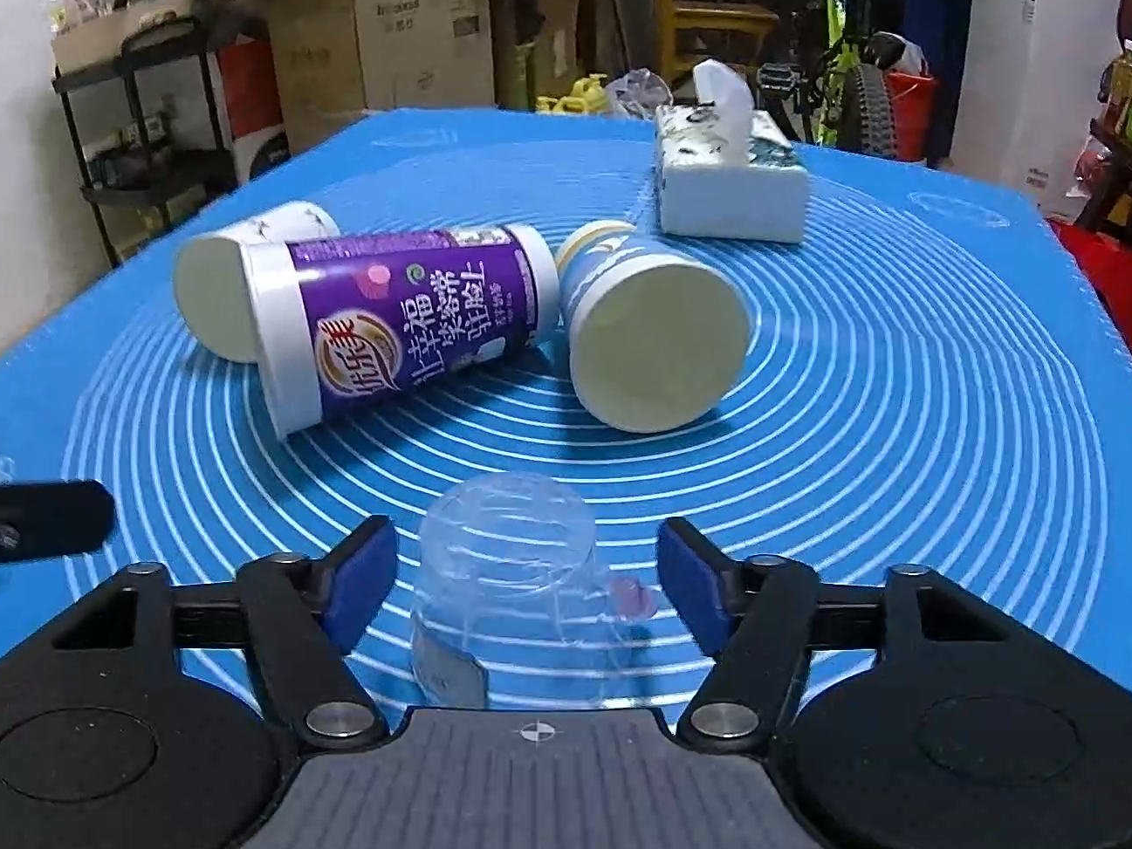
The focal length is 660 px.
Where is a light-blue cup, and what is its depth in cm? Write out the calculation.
Position in the image: (649, 333)
Opposite edges: (611, 426), (673, 251)
Size in the image = sqrt((673 - 611)^2 + (426 - 251)^2) = 186 px
Real size ≈ 6.8 cm
Distance from the camera = focal length * real size / size in the image = 660 * 6.8 / 186 = 24.1 cm
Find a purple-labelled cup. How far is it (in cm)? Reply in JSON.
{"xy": [399, 325], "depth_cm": 23.2}
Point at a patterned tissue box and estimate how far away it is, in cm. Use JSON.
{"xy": [726, 178], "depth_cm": 35.2}
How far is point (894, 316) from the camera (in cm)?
30.7
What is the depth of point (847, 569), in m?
0.19
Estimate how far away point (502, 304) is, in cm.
25.5
